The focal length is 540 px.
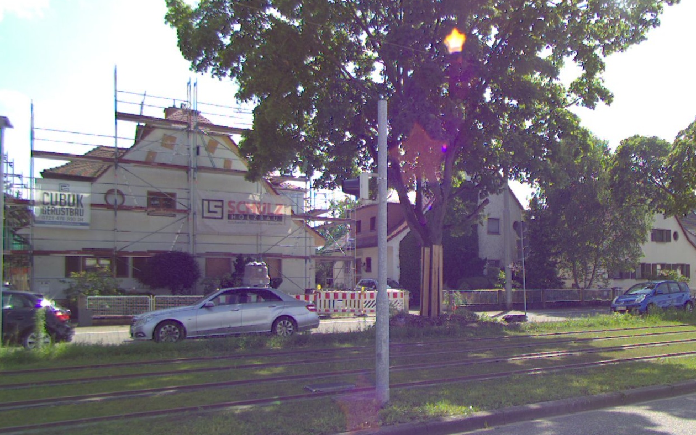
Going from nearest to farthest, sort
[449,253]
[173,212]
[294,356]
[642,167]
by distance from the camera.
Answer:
1. [294,356]
2. [642,167]
3. [173,212]
4. [449,253]

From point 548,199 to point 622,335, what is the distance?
1987cm

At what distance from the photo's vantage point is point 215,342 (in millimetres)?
12401

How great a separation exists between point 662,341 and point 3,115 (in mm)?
14945

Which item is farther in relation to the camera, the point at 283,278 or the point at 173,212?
the point at 283,278

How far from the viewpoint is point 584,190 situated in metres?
30.0

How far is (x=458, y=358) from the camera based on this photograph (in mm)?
9857

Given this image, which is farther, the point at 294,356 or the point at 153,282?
the point at 153,282

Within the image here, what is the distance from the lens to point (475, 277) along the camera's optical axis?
30.6m

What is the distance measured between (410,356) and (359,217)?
87.4 ft

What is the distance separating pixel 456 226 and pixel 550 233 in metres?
17.7

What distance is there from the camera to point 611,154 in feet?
88.9

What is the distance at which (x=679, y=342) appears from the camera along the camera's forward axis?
11.5 meters

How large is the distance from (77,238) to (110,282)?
4.43m

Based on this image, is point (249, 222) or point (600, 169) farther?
point (600, 169)

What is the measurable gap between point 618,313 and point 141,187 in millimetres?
21683

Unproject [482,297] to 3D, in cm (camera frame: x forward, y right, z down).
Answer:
(2743, 698, 396)

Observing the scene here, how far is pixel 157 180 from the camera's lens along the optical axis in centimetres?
2734

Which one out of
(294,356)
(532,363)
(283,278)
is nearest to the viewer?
(532,363)

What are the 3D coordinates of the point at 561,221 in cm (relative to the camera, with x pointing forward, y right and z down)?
(3668, 1494, 20)

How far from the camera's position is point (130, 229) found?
26.6 metres

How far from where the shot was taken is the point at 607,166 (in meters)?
26.4

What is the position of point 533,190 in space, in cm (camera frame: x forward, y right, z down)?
(3404, 1195, -171)
